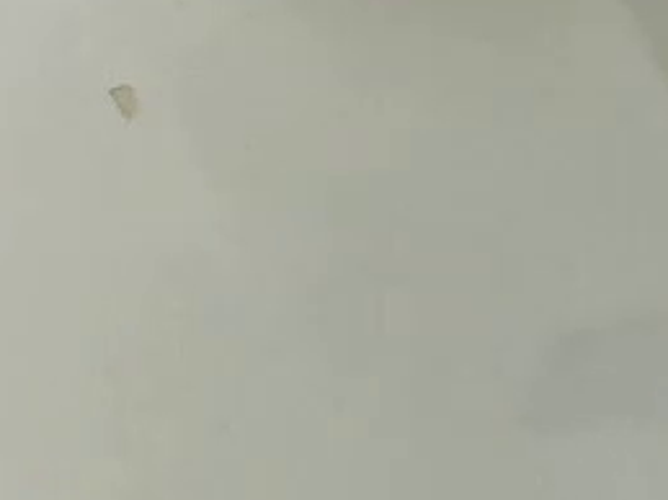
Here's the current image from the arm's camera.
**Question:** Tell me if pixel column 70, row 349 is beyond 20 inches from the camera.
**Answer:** no

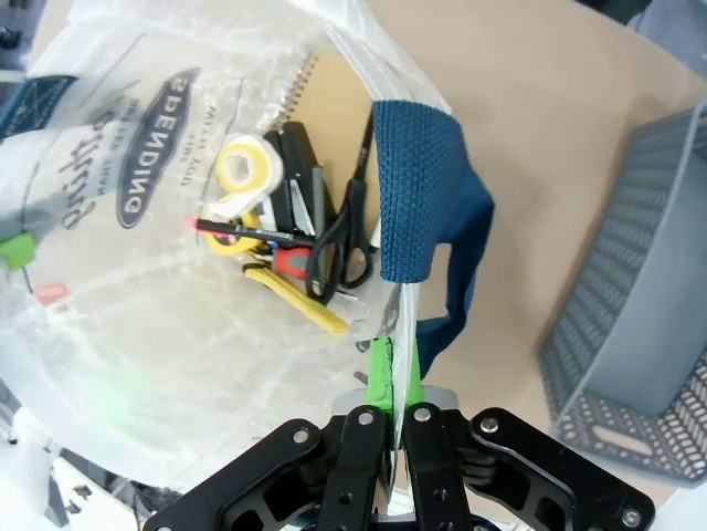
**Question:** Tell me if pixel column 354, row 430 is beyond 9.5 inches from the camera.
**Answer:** no

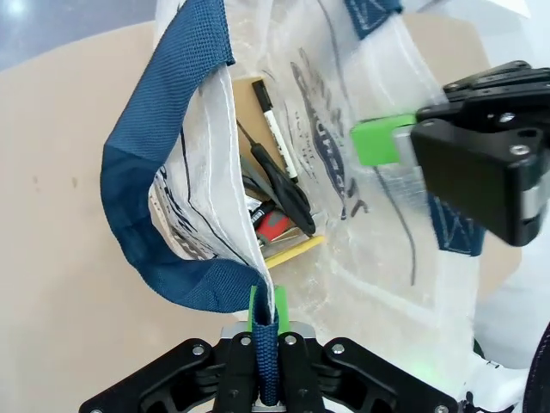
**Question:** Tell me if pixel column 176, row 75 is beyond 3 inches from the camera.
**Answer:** yes

